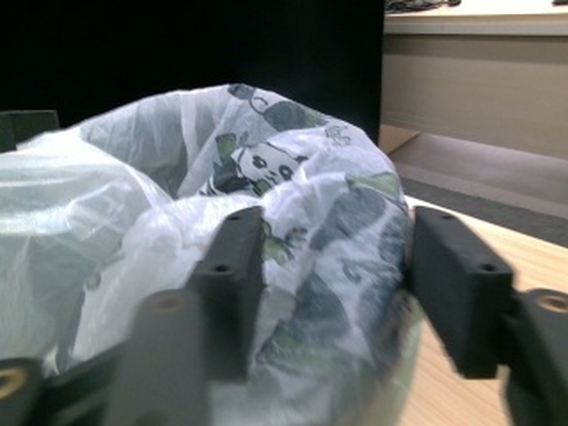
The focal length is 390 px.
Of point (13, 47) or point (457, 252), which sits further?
point (13, 47)

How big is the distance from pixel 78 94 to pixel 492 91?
4.777 ft

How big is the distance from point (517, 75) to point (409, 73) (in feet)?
1.47

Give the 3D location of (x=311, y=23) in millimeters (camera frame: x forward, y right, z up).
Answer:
(1496, 109, 739)

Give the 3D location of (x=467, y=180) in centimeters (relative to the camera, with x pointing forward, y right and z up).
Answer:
(181.2, 88.6, 15.8)

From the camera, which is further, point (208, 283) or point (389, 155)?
point (389, 155)

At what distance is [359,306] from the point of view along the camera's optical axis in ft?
0.31

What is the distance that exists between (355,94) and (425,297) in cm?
154.1

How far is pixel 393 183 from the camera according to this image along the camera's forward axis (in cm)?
13.7

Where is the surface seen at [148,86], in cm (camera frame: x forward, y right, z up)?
(135.2, -46.7, 43.9)

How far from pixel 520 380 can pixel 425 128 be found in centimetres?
183.3

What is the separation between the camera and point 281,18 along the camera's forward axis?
62.79 inches

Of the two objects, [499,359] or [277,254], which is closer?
[499,359]

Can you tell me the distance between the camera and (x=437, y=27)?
1.48m

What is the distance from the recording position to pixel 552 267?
437 millimetres

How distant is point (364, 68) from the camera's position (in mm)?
1439

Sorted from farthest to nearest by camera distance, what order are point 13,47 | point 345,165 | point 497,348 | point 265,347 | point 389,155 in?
point 389,155 → point 13,47 → point 345,165 → point 265,347 → point 497,348

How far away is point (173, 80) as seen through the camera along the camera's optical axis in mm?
1407

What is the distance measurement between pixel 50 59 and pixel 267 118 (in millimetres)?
1210

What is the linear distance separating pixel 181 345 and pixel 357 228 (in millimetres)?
71

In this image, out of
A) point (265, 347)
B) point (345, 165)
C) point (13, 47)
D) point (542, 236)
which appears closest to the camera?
point (265, 347)

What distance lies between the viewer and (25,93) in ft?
3.64

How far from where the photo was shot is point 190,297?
7.0cm
